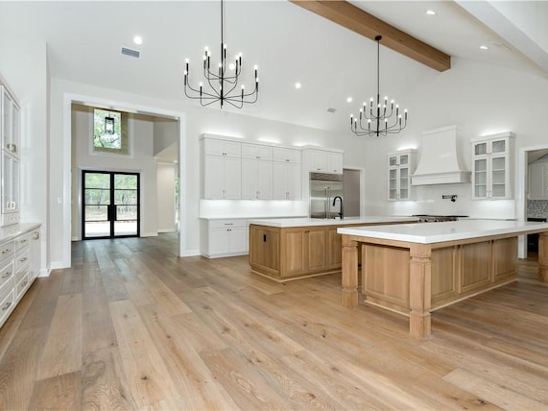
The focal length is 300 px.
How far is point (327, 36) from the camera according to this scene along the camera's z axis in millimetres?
5797

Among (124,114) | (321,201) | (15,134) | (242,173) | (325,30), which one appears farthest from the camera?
(124,114)

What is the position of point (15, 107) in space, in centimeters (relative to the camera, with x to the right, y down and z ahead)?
(-342, -130, 392)

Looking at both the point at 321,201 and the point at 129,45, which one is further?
the point at 321,201

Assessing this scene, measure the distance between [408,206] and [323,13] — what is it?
5381 mm

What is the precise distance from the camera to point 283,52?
5.82m

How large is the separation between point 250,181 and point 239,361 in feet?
16.4

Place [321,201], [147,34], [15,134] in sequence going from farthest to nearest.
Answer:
1. [321,201]
2. [147,34]
3. [15,134]

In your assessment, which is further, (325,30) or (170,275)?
(325,30)

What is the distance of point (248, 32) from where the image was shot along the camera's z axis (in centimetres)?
518

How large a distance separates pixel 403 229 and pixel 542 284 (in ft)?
9.19

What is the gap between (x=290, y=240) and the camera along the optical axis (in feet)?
14.4

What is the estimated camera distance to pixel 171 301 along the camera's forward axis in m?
3.44

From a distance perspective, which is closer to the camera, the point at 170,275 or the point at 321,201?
the point at 170,275

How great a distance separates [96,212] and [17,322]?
7.64 m

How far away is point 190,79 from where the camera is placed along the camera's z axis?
5.74 metres

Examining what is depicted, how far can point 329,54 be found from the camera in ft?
20.5

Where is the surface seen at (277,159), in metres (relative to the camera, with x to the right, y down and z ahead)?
(0.09, -1.10, 7.32)

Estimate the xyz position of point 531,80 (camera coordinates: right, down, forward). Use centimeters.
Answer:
(506, -247, 612)

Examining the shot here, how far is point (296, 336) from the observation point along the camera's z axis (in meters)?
2.56

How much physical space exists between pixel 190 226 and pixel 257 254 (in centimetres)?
213

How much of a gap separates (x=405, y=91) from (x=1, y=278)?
8827 mm

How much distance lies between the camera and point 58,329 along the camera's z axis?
8.64ft
